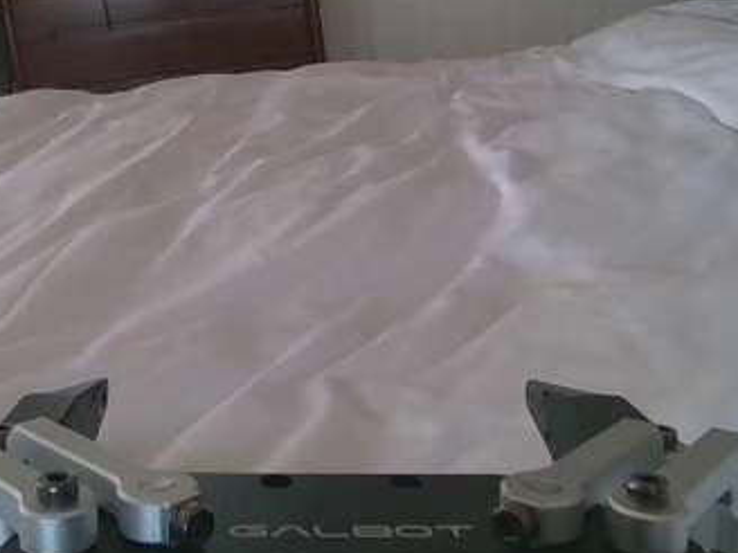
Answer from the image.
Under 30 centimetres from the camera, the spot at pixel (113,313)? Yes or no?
No.

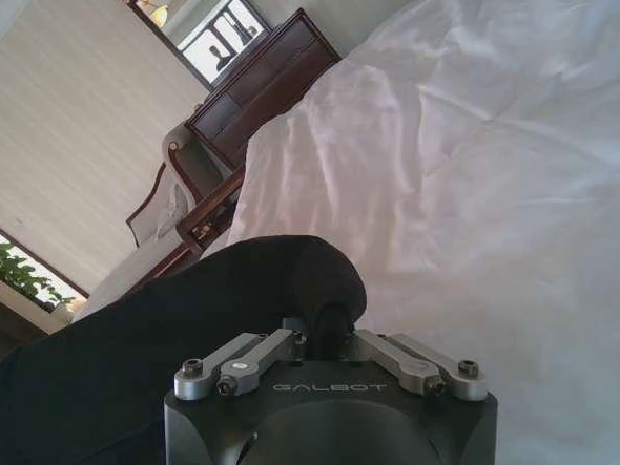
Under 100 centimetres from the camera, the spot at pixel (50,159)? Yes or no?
No.

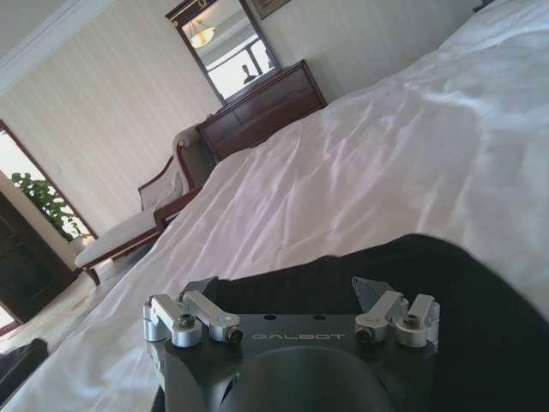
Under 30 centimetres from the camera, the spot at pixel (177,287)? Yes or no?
No.

